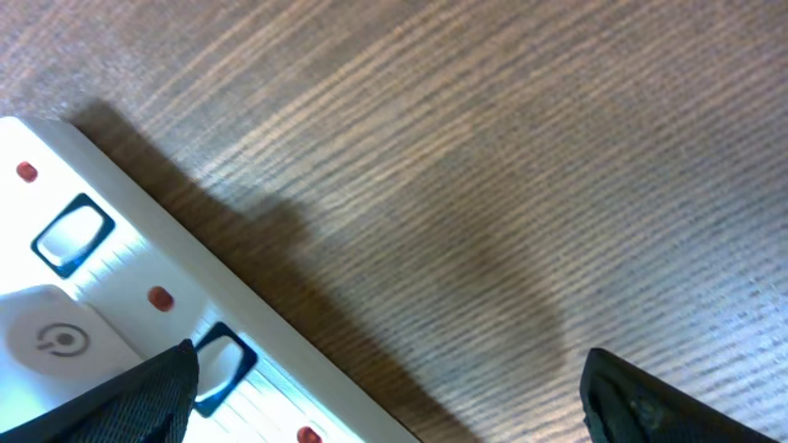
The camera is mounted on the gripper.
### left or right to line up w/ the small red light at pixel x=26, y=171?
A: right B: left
B

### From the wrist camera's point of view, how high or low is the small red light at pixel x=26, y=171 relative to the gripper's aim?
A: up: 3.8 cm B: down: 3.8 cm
A

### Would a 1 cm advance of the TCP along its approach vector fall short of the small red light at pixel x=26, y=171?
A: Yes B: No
A

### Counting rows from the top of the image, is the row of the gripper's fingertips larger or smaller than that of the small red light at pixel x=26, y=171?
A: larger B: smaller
A

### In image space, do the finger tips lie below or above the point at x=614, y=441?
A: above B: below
A

